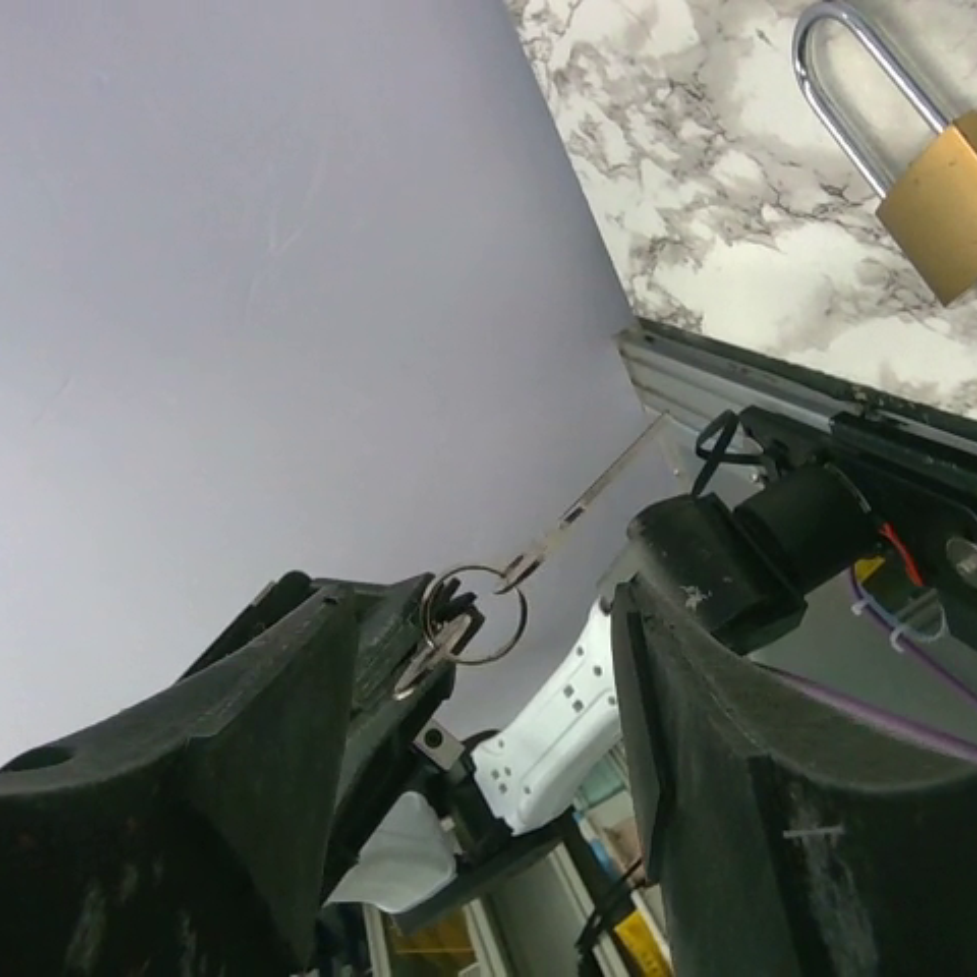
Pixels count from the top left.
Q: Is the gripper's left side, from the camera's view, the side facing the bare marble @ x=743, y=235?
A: no
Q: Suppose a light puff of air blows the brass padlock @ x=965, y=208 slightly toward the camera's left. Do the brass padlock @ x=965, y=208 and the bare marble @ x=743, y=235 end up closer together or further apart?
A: closer together
